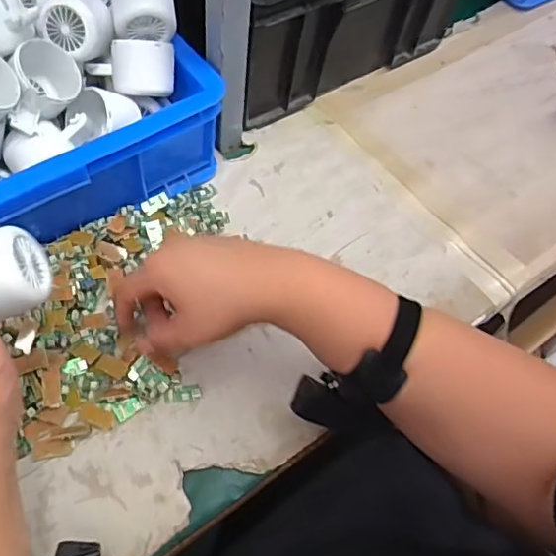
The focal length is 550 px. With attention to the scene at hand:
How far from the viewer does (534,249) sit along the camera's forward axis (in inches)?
23.71

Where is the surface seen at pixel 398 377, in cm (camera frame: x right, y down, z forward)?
(8.5, 7.1, 40.1)

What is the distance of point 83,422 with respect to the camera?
45.3cm

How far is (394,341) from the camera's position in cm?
39.9

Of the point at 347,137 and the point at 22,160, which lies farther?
the point at 347,137

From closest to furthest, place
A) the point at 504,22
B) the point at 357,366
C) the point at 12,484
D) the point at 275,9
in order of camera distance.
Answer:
the point at 12,484 < the point at 357,366 < the point at 275,9 < the point at 504,22

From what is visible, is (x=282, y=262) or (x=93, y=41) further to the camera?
(x=93, y=41)

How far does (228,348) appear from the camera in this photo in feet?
1.658

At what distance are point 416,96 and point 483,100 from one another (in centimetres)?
8.7

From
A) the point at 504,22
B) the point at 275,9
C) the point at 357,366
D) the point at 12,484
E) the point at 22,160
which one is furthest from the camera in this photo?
the point at 504,22

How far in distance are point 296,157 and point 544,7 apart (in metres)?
0.550

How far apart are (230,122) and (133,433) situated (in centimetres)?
34.1

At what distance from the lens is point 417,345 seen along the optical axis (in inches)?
15.79

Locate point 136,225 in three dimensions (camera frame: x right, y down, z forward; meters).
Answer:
(-0.145, -0.053, 0.550)

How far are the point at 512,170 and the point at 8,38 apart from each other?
1.834 feet

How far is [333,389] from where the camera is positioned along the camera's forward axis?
1.410 ft

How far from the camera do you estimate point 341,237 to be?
0.585m

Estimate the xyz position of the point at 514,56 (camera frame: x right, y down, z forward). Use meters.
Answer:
(0.332, -0.313, 0.796)

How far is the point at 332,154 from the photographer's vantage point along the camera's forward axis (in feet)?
2.127

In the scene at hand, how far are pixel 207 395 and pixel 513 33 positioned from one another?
709mm

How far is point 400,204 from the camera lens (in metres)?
0.620

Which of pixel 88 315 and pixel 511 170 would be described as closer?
pixel 88 315

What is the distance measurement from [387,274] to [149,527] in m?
0.325
